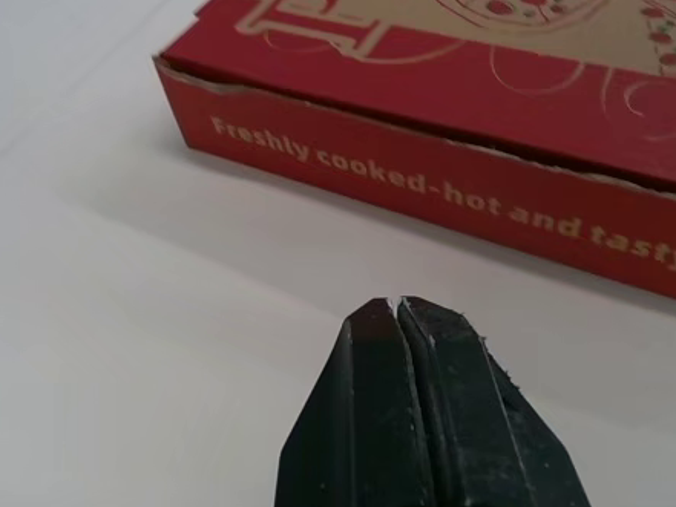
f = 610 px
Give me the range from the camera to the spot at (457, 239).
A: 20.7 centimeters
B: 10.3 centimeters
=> A: 20.7 centimeters
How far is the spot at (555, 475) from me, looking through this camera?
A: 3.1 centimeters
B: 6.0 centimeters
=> B: 6.0 centimeters
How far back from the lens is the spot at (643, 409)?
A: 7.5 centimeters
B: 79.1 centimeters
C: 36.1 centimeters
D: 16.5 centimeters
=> D: 16.5 centimeters
